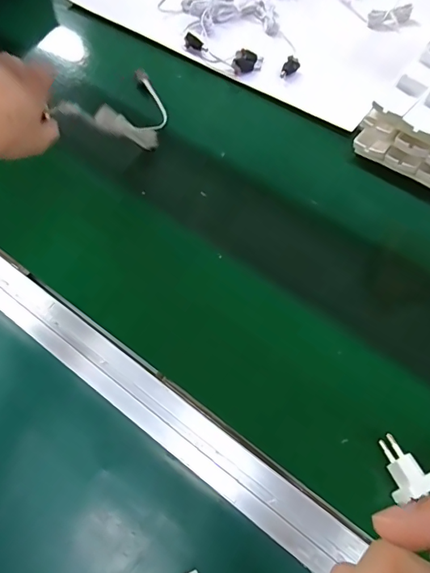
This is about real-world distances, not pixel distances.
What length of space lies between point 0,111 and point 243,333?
1.553ft

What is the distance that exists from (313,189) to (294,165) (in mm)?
51

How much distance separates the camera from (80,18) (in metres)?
0.717

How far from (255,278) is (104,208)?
260mm

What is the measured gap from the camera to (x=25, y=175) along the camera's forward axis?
19.10 inches

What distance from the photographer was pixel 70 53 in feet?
2.780

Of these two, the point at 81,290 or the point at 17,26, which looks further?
the point at 17,26

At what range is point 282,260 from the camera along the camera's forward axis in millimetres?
708

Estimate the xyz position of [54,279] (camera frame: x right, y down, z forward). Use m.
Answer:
(-0.204, -0.009, 0.564)

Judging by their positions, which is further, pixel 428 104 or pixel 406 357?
pixel 406 357

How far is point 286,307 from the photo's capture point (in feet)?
2.337

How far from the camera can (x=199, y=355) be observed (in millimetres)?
695

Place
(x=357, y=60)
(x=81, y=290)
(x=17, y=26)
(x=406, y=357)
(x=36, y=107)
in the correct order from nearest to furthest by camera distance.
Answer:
(x=36, y=107) → (x=81, y=290) → (x=357, y=60) → (x=406, y=357) → (x=17, y=26)

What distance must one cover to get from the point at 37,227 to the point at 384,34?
1.932 feet

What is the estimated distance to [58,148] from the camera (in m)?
0.501

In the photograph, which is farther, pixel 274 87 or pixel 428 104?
pixel 274 87

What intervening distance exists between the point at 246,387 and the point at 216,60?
488 millimetres

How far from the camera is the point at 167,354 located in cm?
68.1

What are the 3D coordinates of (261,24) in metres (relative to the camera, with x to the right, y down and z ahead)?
(0.072, -0.405, 0.686)

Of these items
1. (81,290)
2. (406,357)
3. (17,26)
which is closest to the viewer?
(81,290)

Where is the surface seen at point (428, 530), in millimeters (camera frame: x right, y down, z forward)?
(63, 72, 131)

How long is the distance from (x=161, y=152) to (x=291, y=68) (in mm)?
213

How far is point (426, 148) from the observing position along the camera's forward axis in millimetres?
494
